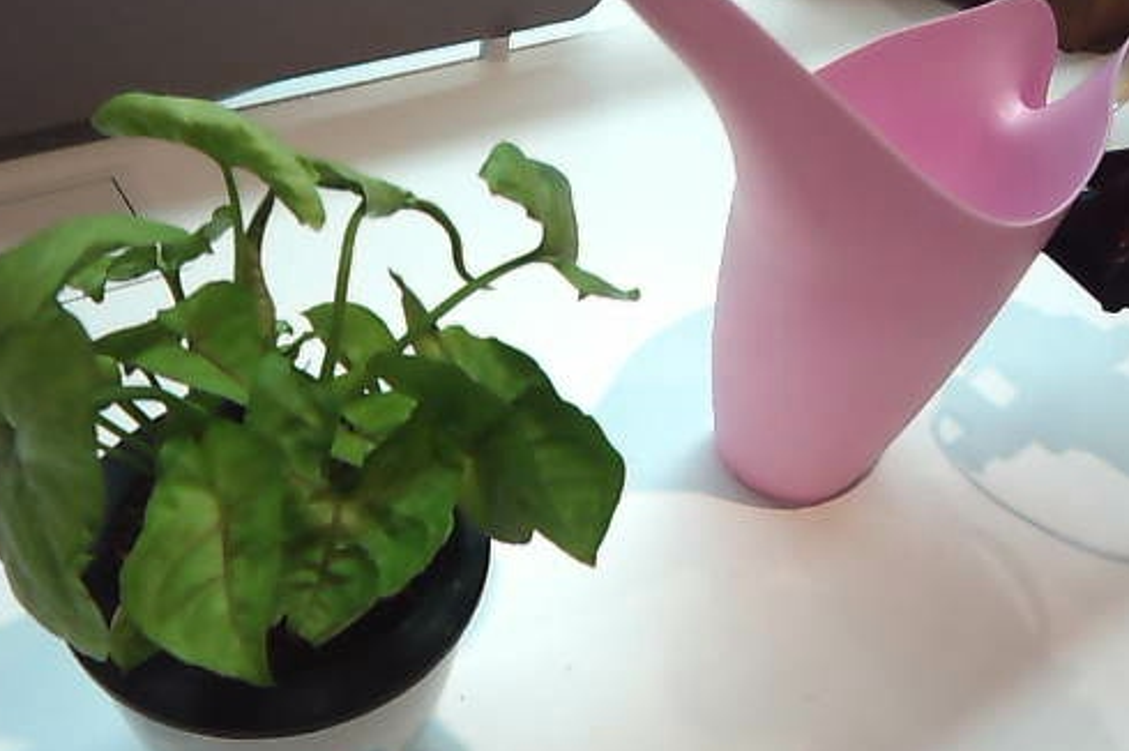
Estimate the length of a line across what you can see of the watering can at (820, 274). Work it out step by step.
Real size ≈ 21.1 cm
Edge pixels: (785, 499), (856, 51)
Apparent size = √((856 - 785)² + (499 - 51)²) = 454 px
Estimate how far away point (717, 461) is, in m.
0.541
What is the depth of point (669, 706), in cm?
43.9
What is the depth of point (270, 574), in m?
0.213
